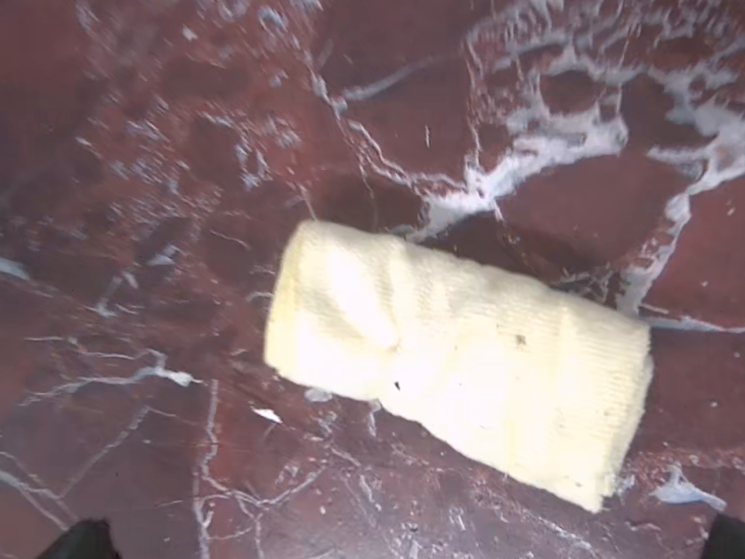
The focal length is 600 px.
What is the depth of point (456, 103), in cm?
28.4
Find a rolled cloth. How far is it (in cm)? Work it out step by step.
Position in the image: (457, 364)
Edges: (276, 283), (638, 425)
Apparent size = sqrt((638 - 276)^2 + (425 - 283)^2) = 389 px
True size ≈ 14.8 cm
Distance = focal length * true size / apparent size = 600 * 14.8 / 389 = 22.8 cm
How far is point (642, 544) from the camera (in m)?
0.240
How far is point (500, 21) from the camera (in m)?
0.283
